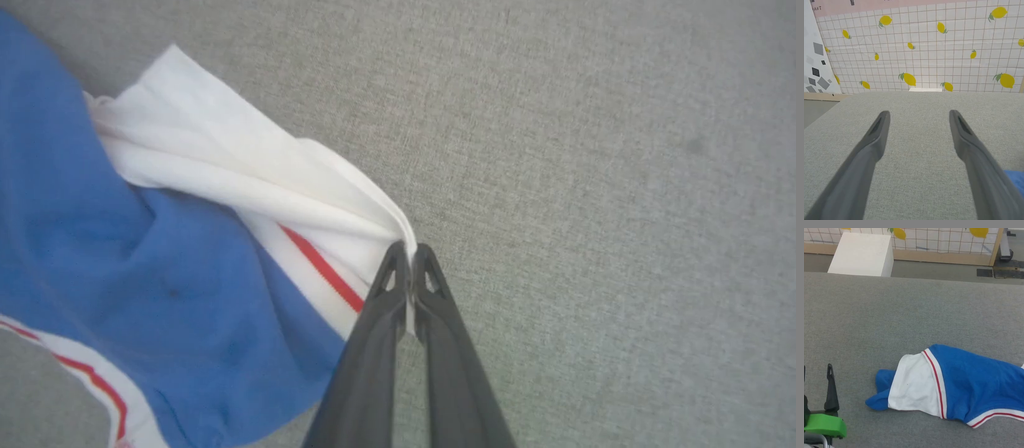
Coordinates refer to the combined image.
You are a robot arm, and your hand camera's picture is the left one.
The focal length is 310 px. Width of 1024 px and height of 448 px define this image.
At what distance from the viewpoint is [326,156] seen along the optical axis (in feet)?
0.456

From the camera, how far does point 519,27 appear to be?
0.158 meters

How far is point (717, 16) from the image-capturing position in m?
0.163

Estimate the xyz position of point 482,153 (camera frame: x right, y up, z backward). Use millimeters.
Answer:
(38, 31, -138)

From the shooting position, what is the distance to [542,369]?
116 mm

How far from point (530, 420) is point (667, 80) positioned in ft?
0.573

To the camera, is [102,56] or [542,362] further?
[102,56]

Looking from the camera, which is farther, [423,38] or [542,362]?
[423,38]

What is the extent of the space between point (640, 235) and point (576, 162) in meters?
0.041

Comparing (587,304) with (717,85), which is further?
(717,85)

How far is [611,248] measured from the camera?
128mm

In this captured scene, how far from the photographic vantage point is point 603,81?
150mm

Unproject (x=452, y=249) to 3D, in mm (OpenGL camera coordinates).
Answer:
(23, -11, -127)

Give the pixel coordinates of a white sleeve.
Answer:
[248,174]

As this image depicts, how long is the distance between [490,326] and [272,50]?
16.1cm

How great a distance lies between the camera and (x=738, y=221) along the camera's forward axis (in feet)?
0.437

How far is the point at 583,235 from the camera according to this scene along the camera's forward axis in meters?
0.129

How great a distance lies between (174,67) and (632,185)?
219 millimetres
